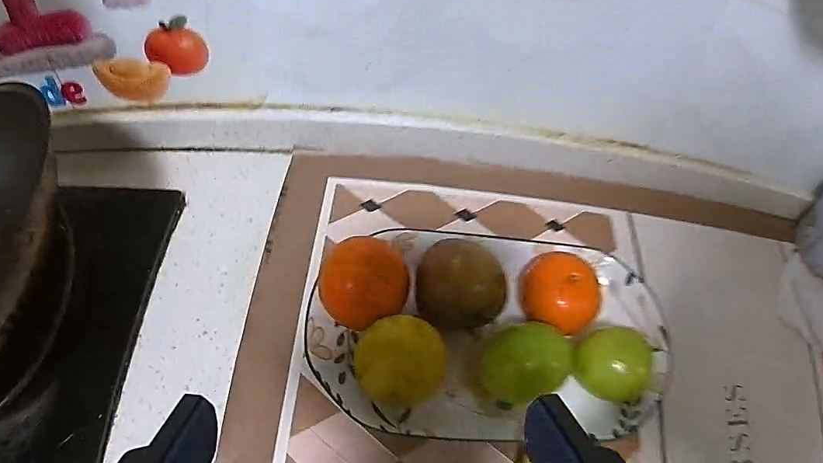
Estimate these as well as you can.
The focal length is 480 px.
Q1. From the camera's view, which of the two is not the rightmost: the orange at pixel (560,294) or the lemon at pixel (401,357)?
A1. the lemon

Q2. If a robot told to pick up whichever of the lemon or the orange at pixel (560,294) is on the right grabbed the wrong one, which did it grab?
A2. the lemon

